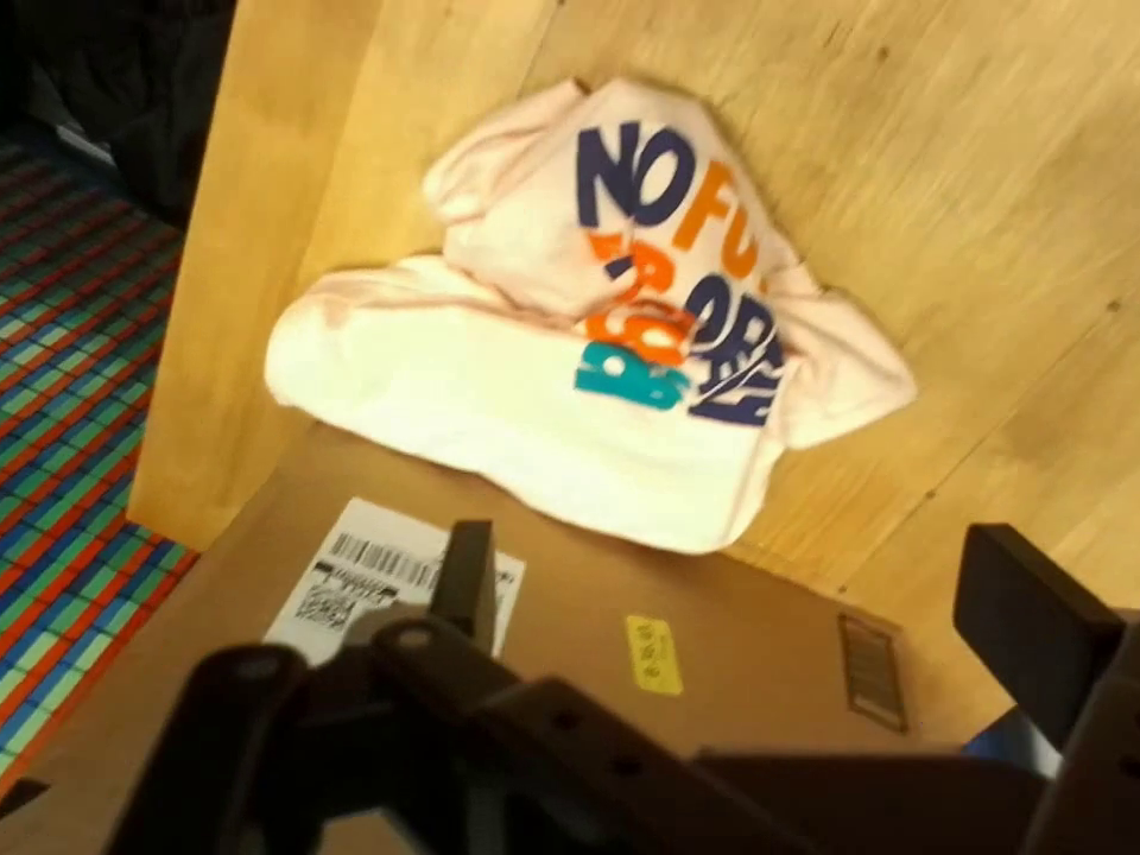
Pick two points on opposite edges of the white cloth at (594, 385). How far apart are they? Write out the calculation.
Real size ≈ 26.9 cm
Edges: (427, 176), (723, 546)
Size in the image = √((723 - 427)² + (546 - 176)²) = 474 px
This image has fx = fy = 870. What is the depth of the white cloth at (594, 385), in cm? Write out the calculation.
Depth = focal length × real size / size in the image = 870 × 26.9 / 474 = 49.4 cm
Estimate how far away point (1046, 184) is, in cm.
40.8
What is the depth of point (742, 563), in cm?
57.6
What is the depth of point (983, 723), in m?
0.615
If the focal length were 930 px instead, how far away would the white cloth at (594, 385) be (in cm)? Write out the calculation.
Depth = focal length × real size / size in the image = 930 × 26.9 / 474 = 52.8 cm
